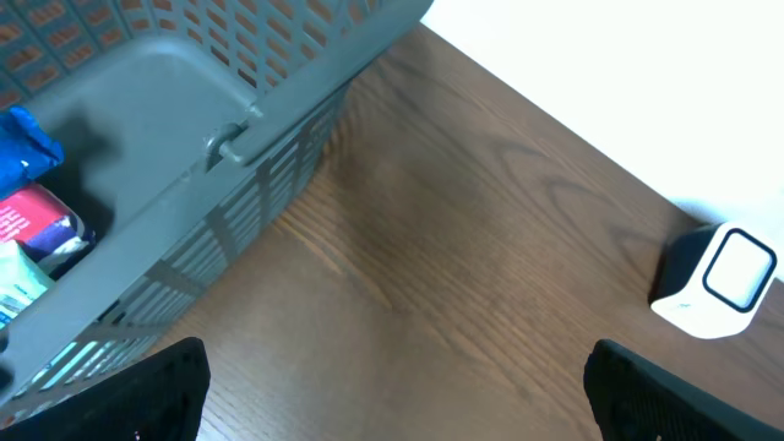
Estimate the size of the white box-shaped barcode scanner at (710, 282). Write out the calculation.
Actual size ≈ 13.8 cm
Edges: (686, 331), (739, 226)
Apparent size = √((739 − 686)² + (331 − 226)²) = 118 px
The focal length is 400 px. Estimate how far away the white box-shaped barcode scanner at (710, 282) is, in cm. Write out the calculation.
Depth = focal length × actual size / apparent size = 400 × 13.8 / 118 = 46.8 cm
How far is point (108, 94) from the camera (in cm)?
38.3
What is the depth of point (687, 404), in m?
0.06
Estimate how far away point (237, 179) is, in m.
0.14
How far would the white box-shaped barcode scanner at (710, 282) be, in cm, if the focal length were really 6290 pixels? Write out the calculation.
Depth = focal length × actual size / apparent size = 6290 × 13.8 / 118 = 735.6 cm
